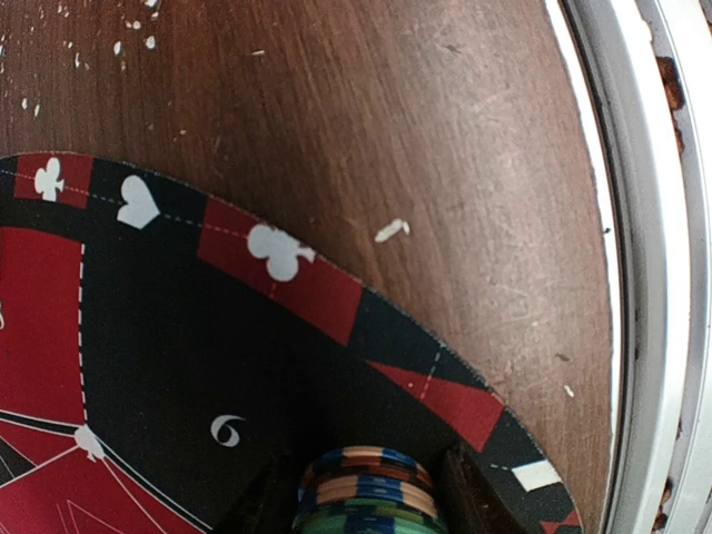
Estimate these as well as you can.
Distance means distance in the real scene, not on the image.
Going straight from the spot at (161, 72) to the spot at (114, 365) covers 8.7 cm.
The z-distance from the camera to the spot at (546, 464) is 9.0 cm.
The depth at the spot at (205, 19) is 7.7 cm.
The spot at (147, 126) sits 8.3 cm from the camera.
